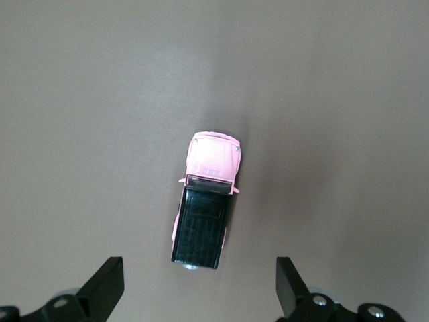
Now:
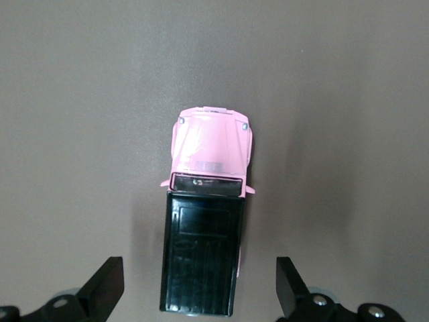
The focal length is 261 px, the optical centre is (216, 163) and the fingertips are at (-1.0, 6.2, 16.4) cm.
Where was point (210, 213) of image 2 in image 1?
[209, 202]
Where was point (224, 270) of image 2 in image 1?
[214, 238]
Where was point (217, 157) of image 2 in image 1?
[216, 167]
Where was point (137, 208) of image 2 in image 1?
[158, 194]
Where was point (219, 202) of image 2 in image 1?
[216, 196]
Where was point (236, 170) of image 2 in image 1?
[228, 176]
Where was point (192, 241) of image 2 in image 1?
[197, 218]
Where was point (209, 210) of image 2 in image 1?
[209, 200]
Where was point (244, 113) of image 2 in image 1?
[237, 138]
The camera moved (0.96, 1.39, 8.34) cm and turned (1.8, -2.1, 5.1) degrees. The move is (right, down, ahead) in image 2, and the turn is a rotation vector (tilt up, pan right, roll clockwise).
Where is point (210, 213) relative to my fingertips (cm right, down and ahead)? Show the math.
In image 1: (209, 202)
Lens distortion: small, but there's too little parallax to triangulate reliably
Estimated depth ≈ 14.6 cm
Right of the camera = (x − centre x) × depth / focal length = (210 − 216) × 14.6 / 261 = -0.3 cm
Down from the camera = (y − centre y) × depth / focal length = (213 − 163) × 14.6 / 261 = 2.8 cm
From the fingertips = (right, down, depth) − fingertips = (-0.3, 2.8, 14.6) − (-1.0, 6.2, 16.4) = (0.7, -3.4, -1.8) cm
Is that point where the fingertips would close? no
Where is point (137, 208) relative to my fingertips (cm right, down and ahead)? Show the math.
In image 1: (158, 194)
Lens distortion: small
With the camera's turn undone = (158, 194) rotated by (-1.8, 2.1, -5.1) degrees = (171, 207)
Disparity in x = 171 − 137 = 34 px
Pixels from centre = 171 − 216 = -45 px
Depth = (focal length × move right − pixels from centre × move ahead) / disparity = (261 × 0.96 − (-45) × 8.34) / 34 = (250.56 − (-375.3)) / 34 = 625.86 / 34 = 18.4 cm
Right of the camera = (x − centre x) × depth / focal length = (137 − 216) × 18.4 / 261 = -5.6 cm
Down from the camera = (y − centre y) × depth / focal length = (208 − 163) × 18.4 / 261 = 3.2 cm
From the fingertips = (right, down, depth) − fingertips = (-5.6, 3.2, 18.4) − (-1.0, 6.2, 16.4) = (-4.6, -3.0, 2.0) cm
Is that point where the fingertips would close? no
